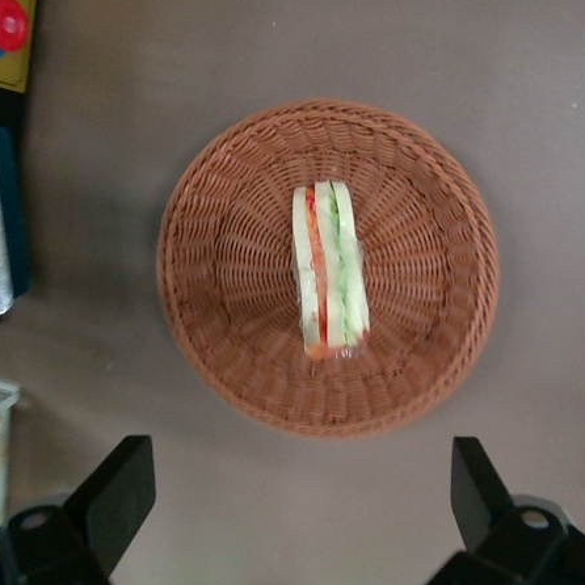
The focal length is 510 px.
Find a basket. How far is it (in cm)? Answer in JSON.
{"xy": [226, 274], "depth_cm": 48.7}
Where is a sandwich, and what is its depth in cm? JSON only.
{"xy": [328, 253], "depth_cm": 40.2}
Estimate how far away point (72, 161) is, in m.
0.493
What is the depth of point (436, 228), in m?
0.455
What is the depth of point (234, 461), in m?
0.545
